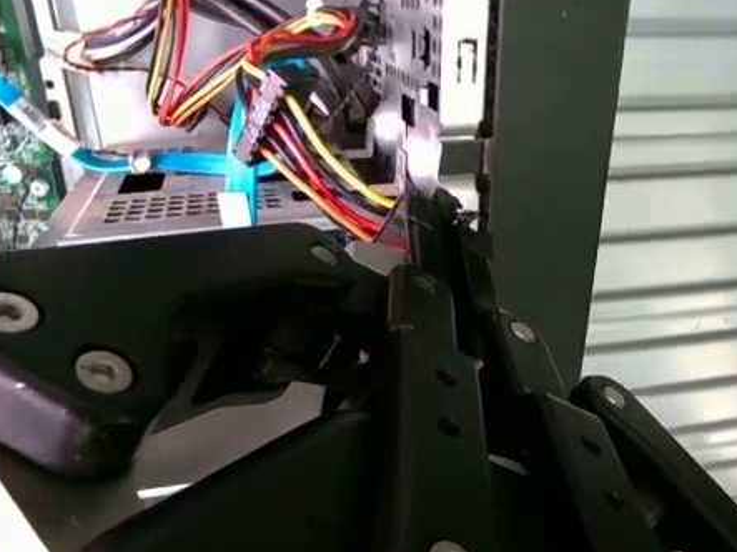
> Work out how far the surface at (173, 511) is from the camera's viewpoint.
7 centimeters
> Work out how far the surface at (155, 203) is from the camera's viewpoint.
23 centimeters
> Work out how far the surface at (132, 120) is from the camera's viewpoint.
32 centimeters
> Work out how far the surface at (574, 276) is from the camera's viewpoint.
20 centimeters
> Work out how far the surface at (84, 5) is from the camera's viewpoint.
30 centimeters
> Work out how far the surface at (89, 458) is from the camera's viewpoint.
7 centimeters
